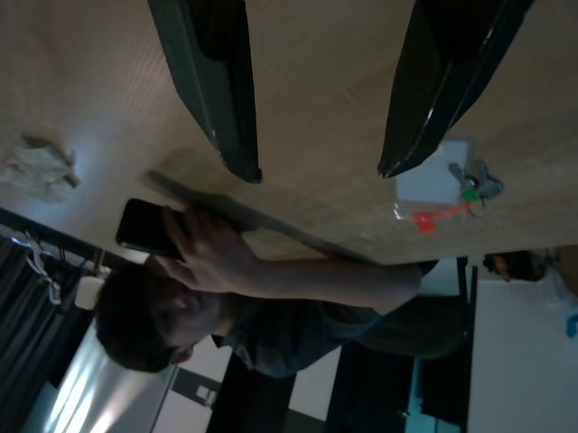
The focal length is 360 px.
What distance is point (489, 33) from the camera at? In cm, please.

6.0 centimetres

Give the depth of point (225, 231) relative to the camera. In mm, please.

439 millimetres

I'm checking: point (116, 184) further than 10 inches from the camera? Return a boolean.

True

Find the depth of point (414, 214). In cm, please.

34.5 centimetres

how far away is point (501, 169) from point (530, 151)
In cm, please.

2.5 centimetres

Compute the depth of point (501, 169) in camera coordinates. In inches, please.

10.2 inches

